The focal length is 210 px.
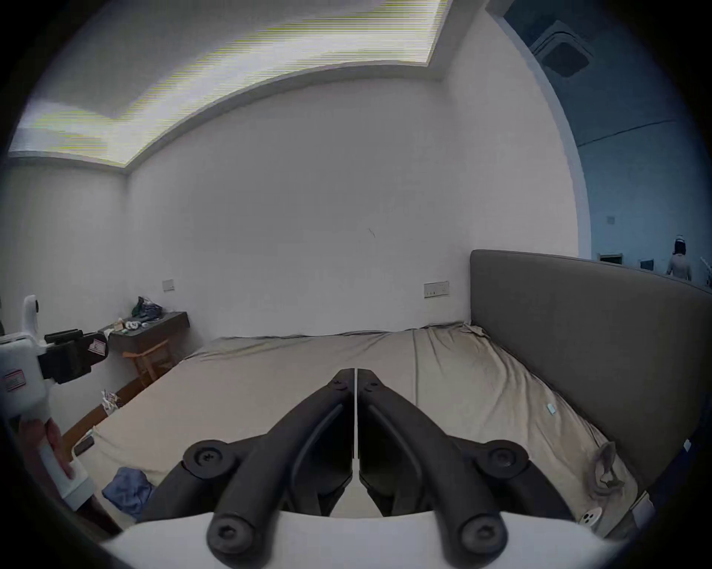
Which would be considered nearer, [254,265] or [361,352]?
[361,352]

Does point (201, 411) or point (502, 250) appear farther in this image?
point (502, 250)

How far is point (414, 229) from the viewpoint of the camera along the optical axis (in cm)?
127.1

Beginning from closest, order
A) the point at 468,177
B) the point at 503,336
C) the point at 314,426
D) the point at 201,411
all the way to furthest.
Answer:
the point at 314,426 → the point at 201,411 → the point at 503,336 → the point at 468,177

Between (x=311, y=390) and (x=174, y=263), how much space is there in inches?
62.06

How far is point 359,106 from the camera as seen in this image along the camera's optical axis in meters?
1.112

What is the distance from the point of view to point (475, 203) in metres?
1.214

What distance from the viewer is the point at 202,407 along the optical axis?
66.3 centimetres

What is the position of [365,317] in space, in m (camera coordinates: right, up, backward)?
(0.061, -0.216, -1.383)

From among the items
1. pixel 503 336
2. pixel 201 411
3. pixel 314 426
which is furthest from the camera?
pixel 503 336

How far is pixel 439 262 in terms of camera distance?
1.304m

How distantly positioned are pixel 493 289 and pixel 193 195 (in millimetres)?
2183

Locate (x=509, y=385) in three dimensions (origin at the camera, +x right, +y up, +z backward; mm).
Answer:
(619, -406, -639)

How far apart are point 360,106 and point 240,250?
1.309m

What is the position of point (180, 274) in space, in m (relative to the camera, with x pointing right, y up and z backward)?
(-1.471, 0.087, -1.364)

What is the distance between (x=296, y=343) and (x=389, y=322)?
24.90 inches

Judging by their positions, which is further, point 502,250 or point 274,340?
point 274,340

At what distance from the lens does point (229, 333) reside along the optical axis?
1.442m

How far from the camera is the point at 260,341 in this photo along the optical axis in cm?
136.0

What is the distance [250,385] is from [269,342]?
0.499 m

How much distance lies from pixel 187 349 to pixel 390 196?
2151 millimetres

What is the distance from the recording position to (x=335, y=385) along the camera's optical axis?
91 millimetres

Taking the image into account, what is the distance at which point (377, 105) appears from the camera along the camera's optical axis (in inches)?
43.63
